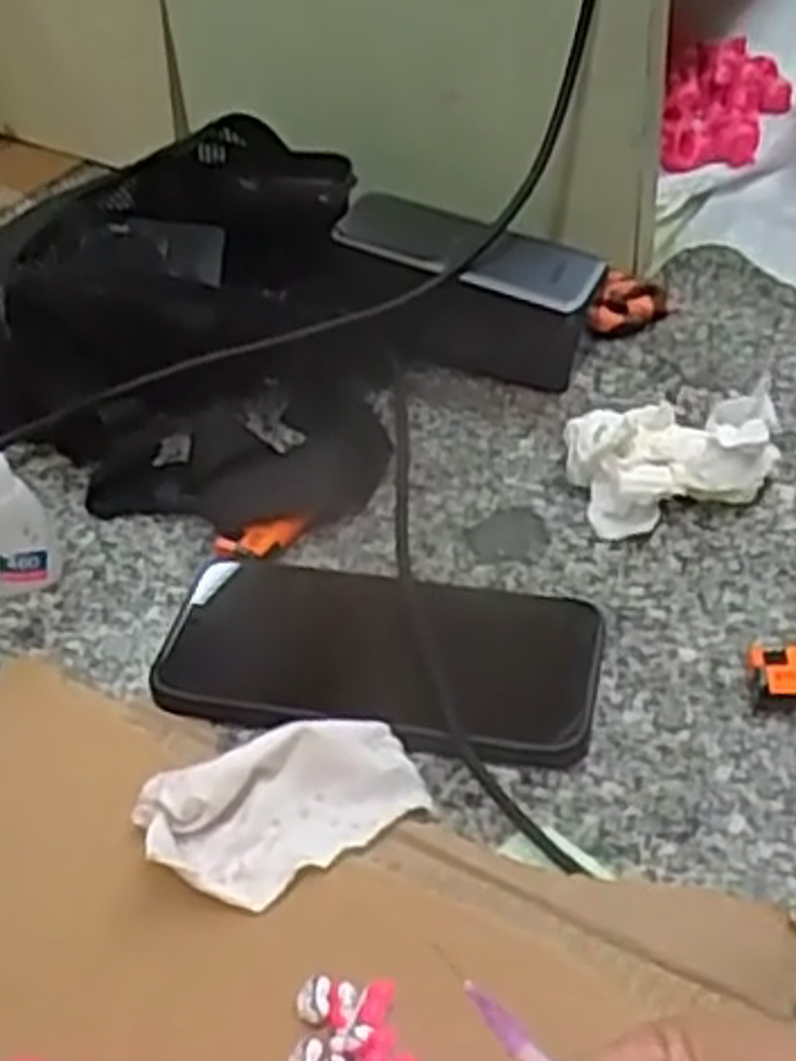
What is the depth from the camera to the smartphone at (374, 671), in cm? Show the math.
Opposite edges: (168, 633), (598, 691)
Real span across the view ≈ 16.3 cm
Apparent span = √((598 − 168)² + (691 − 633)²) = 434 px
Focal length ≈ 1280 px
Depth = focal length × real span / apparent span = 1280 × 16.3 / 434 = 48.1 cm
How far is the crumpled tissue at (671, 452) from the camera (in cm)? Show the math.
Opposite edges: (564, 469), (778, 426)
Real span across the view ≈ 9.4 cm
Apparent span = √((778 − 564)² + (469 − 426)²) = 218 px
Depth = focal length × real span / apparent span = 1280 × 9.4 / 218 = 55.2 cm
